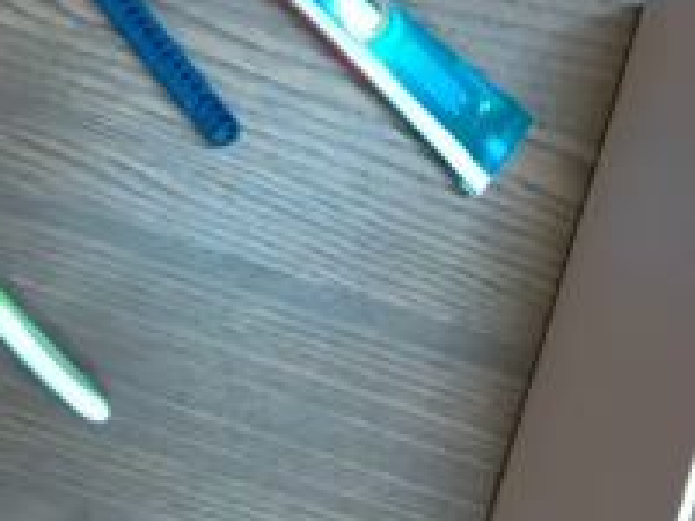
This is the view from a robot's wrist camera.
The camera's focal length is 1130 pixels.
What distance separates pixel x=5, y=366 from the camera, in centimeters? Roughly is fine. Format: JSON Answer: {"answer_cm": 35}
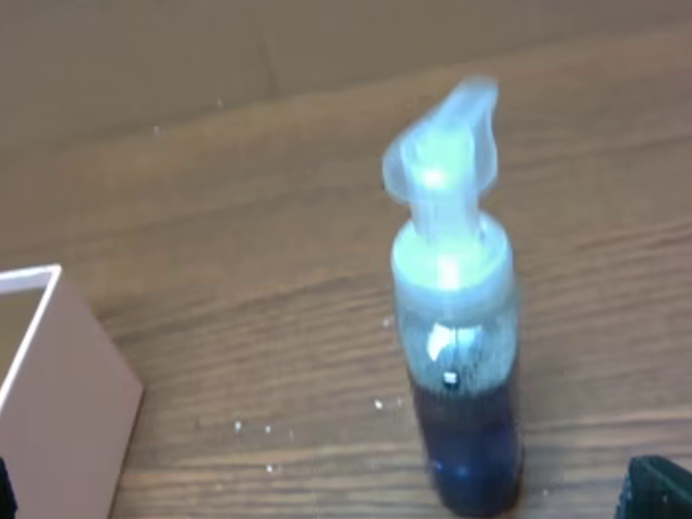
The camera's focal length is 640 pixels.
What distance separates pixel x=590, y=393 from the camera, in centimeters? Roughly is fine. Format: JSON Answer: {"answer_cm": 31}
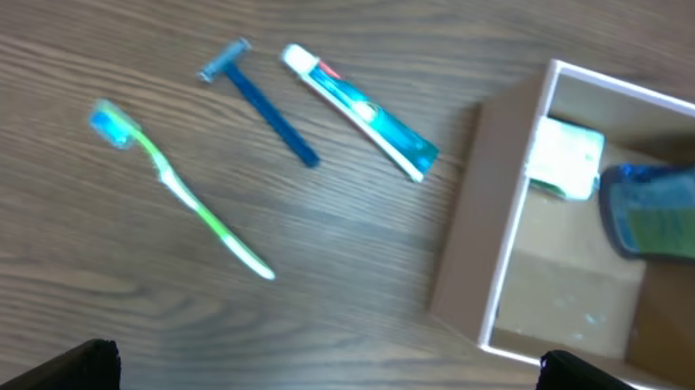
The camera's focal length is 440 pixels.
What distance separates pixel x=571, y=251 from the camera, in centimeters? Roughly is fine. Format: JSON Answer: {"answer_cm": 39}
